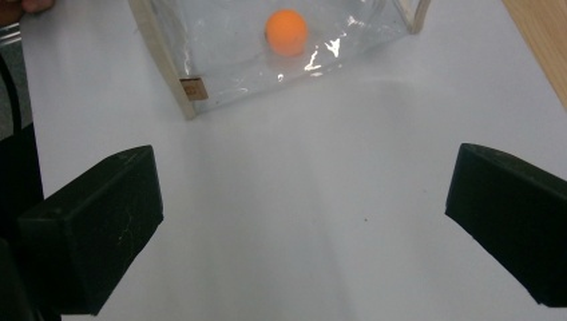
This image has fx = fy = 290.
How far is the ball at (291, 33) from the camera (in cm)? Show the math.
Physical size ≈ 4.0 cm
Opposite edges: (265, 33), (306, 33)
Apparent size = 306 − 265 = 41 px
Depth = focal length × physical size ÷ apparent size = 290 × 4.0 ÷ 41 = 28.3 cm
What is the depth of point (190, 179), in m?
0.278
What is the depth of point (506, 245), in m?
0.072
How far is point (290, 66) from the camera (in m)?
0.291
